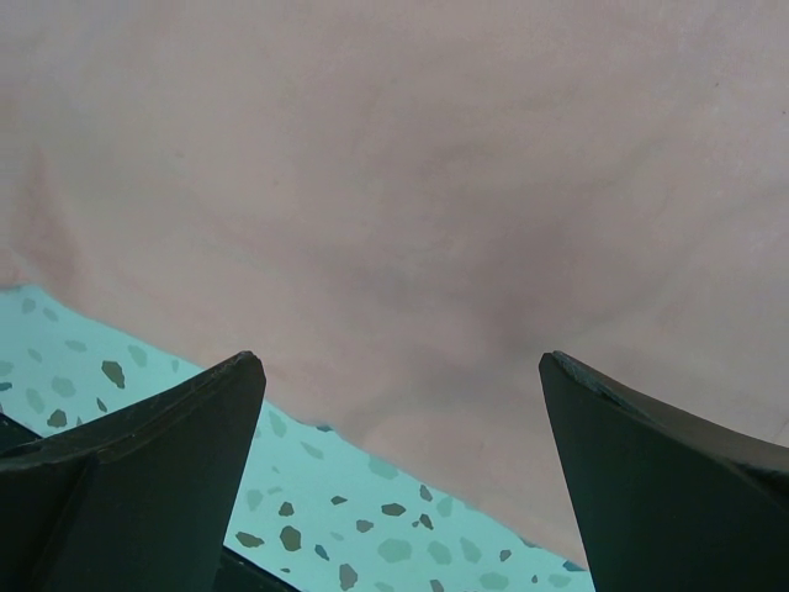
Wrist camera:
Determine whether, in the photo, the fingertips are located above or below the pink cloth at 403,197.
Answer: below
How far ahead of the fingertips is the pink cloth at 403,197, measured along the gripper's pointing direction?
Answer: 3.6 inches
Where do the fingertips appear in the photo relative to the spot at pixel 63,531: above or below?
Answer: above
